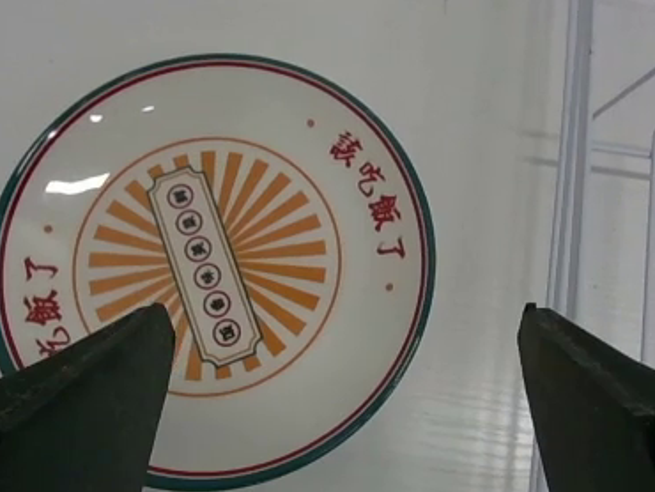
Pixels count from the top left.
- Can you see the orange plate?
- yes
